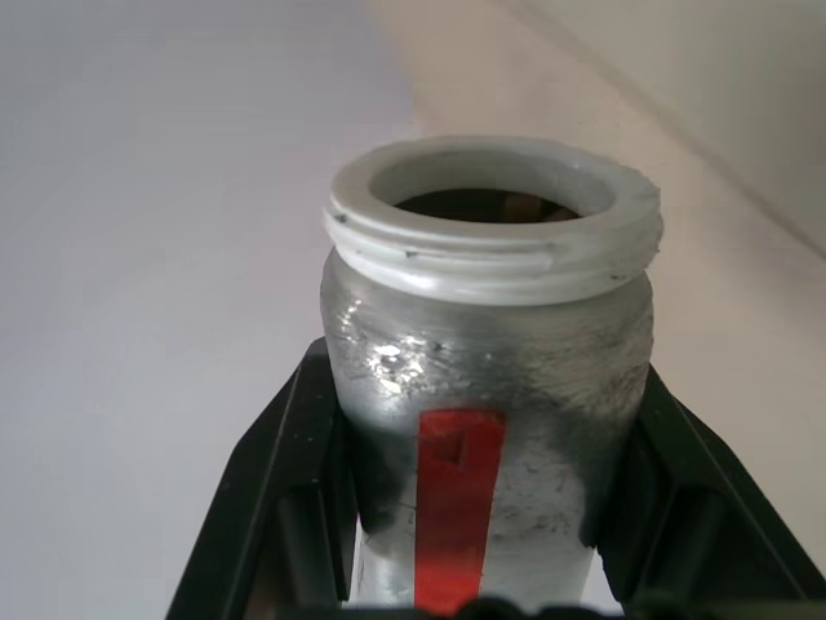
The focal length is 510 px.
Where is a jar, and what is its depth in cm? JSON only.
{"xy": [488, 339], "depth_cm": 5.5}
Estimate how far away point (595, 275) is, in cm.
5.5
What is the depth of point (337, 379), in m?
0.07
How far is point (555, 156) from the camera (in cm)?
6.8
